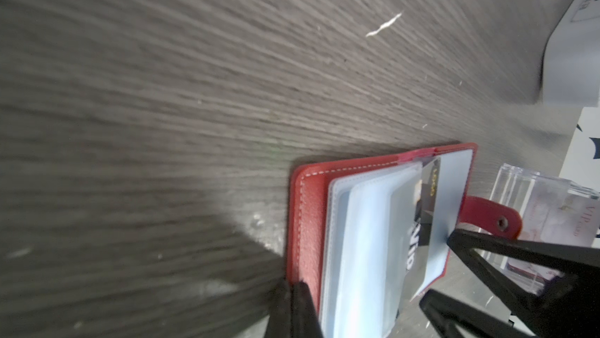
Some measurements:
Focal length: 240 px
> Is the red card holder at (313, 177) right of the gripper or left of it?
Pretty sure it's right.
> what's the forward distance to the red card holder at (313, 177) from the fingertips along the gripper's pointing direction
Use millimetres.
Approximately 11 millimetres.
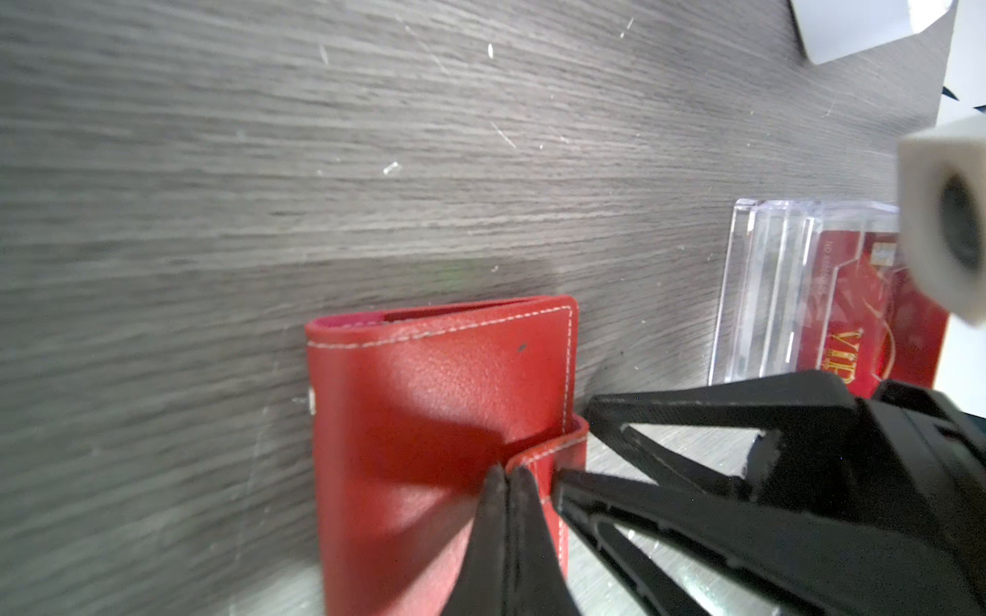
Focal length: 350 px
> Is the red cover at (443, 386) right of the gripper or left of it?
Pretty sure it's left.
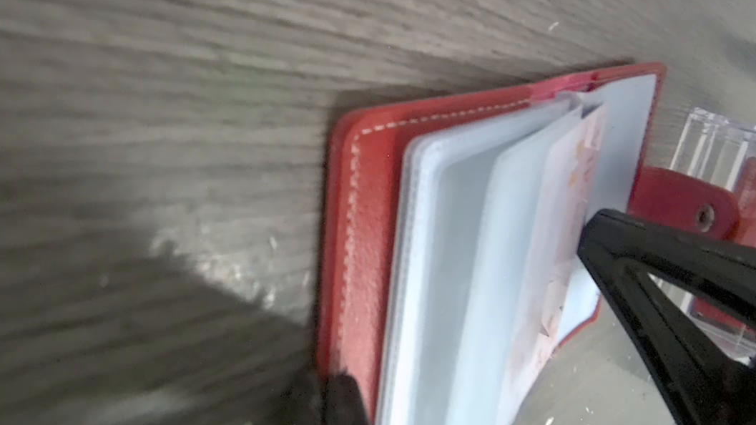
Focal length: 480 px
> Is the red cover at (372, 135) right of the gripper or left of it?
Pretty sure it's right.
